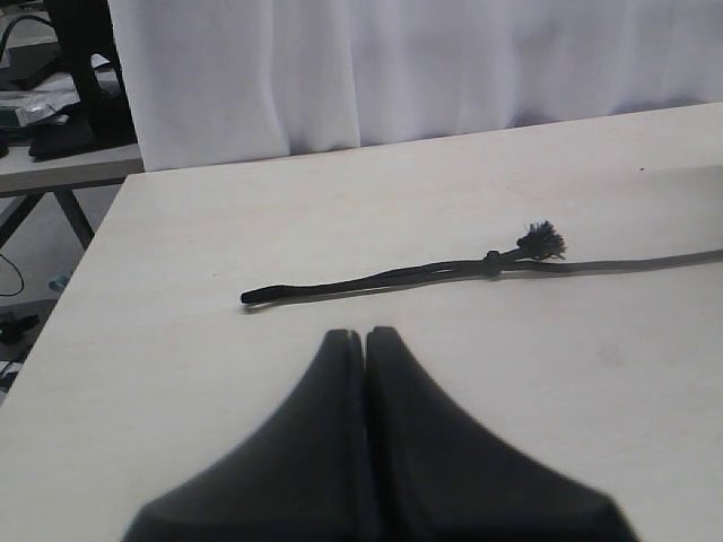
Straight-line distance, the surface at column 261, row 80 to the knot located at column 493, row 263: 0.34 meters.
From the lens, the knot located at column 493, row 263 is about 0.45 meters away.
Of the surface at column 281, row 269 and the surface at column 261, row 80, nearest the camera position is the surface at column 281, row 269.
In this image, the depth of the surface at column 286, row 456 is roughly 0.07 meters.
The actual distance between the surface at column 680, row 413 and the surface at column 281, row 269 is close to 0.31 meters.
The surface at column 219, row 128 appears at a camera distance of 0.65 meters.
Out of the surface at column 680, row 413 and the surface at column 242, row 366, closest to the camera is the surface at column 680, row 413.
